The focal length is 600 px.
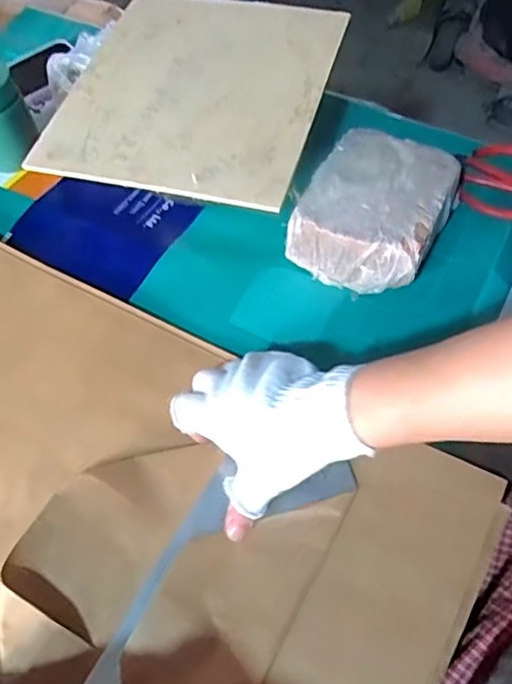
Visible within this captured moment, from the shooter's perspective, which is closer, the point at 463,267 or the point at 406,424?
the point at 406,424

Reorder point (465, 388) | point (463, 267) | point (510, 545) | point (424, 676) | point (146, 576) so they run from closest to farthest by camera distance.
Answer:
point (465, 388) → point (424, 676) → point (146, 576) → point (510, 545) → point (463, 267)

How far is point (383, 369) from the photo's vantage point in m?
0.367

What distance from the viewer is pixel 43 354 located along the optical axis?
20.35 inches

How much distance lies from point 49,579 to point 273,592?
0.490ft

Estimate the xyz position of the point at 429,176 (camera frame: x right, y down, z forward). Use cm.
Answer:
(15.4, -14.7, 53.5)

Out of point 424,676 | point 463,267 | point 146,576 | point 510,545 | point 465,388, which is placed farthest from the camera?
point 463,267

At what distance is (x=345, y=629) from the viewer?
15.42 inches

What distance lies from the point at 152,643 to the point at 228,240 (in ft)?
1.175

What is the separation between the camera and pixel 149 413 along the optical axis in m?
0.479

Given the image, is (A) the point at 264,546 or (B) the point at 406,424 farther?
(A) the point at 264,546

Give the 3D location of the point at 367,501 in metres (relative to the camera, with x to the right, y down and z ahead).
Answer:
(0.081, 0.115, 0.431)

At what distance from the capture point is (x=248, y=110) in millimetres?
561

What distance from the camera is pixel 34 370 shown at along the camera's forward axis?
0.507 m

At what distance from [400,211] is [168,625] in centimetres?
36.4

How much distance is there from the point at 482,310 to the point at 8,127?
501 millimetres

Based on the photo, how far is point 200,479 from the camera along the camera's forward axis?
45.8 centimetres

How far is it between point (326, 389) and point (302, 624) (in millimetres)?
156

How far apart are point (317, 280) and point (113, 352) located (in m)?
0.192

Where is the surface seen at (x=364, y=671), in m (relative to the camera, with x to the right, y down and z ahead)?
(0.069, 0.209, 0.378)

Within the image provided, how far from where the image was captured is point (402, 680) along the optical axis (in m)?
0.376

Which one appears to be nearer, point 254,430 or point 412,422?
point 412,422

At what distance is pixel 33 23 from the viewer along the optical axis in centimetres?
80.0
